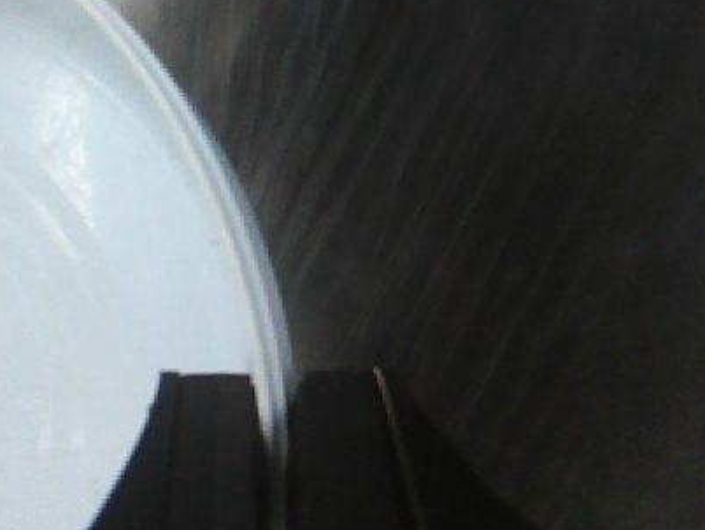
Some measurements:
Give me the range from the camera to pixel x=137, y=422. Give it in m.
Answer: roughly 0.149 meters
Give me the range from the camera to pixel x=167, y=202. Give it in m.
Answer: roughly 0.144 meters
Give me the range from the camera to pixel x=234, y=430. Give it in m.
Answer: roughly 0.102 meters
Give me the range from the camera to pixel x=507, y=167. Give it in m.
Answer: roughly 0.250 meters
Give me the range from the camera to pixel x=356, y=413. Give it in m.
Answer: roughly 0.106 meters
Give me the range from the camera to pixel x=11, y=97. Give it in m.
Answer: roughly 0.154 meters
